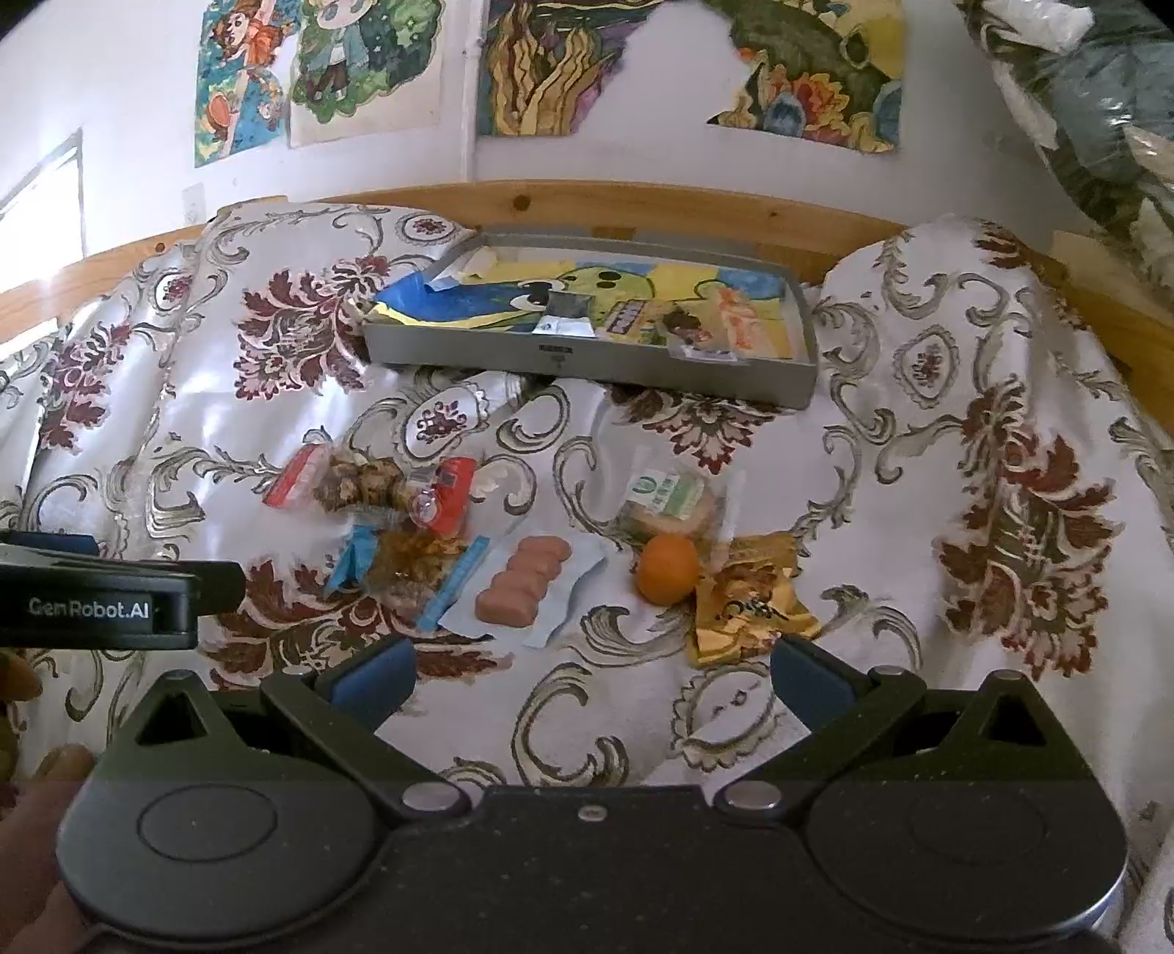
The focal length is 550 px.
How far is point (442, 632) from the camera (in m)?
0.267
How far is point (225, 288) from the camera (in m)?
0.392
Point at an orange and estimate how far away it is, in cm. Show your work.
Location: (670, 564)
Edge pixels: (660, 605), (677, 534)
Size in the image = sqrt((677 - 660)**2 + (605 - 534)**2) = 73 px
Real size ~ 3.7 cm
Depth = focal length * real size / size in the image = 550 * 3.7 / 73 = 27.9 cm
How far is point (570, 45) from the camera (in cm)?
49.7
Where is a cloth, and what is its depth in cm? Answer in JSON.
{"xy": [972, 485], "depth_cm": 25.9}
